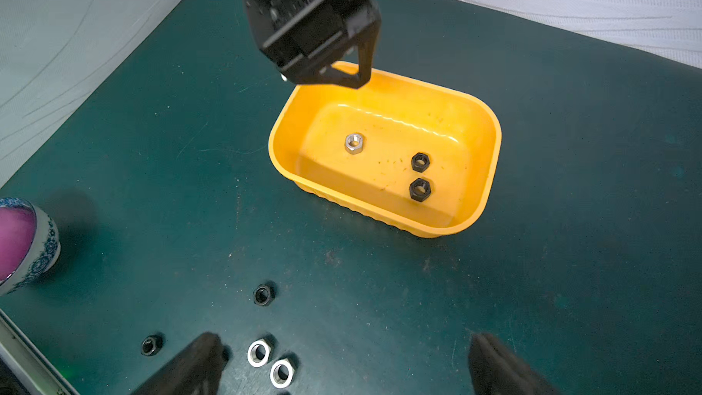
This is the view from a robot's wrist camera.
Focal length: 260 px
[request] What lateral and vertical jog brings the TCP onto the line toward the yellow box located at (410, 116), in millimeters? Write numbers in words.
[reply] Right by ninety-seven millimetres, up by twenty-six millimetres.
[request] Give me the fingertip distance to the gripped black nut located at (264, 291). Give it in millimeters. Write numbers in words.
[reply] Two hundred thirty-four millimetres.
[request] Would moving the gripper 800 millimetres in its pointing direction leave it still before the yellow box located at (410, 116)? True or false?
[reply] False.
